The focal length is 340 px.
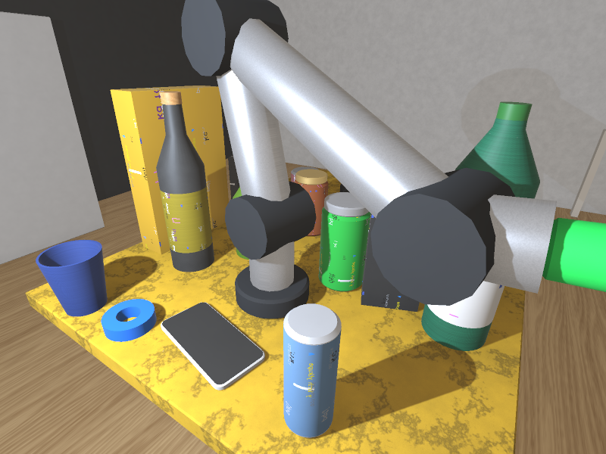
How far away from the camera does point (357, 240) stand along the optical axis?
1.709ft

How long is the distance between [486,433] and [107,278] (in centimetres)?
59.5

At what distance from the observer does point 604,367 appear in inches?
58.95

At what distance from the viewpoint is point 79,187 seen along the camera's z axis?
2.411 metres

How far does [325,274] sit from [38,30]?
97.92 inches

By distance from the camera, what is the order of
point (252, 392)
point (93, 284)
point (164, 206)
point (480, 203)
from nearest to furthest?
point (480, 203), point (252, 392), point (93, 284), point (164, 206)

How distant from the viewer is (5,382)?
4.463ft

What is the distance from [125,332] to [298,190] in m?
0.304

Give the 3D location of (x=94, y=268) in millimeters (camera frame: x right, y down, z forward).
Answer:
(-298, 59, 480)

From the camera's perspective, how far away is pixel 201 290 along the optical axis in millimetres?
562

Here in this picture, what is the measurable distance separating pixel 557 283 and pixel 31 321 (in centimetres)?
295.9

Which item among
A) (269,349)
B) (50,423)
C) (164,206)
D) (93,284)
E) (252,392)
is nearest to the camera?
(252,392)

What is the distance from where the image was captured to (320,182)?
2.274ft

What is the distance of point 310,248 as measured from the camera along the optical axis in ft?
2.286

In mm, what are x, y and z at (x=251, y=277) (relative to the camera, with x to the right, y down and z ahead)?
(-78, 77, 516)

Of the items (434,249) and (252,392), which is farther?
(252,392)

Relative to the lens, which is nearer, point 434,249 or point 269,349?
point 434,249

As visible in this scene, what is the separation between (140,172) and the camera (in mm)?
598

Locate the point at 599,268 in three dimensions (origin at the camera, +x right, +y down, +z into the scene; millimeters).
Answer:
(189, 27, 214)

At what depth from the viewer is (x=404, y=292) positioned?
0.277 m

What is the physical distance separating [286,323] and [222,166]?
0.519 metres

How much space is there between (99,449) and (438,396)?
49.41 inches
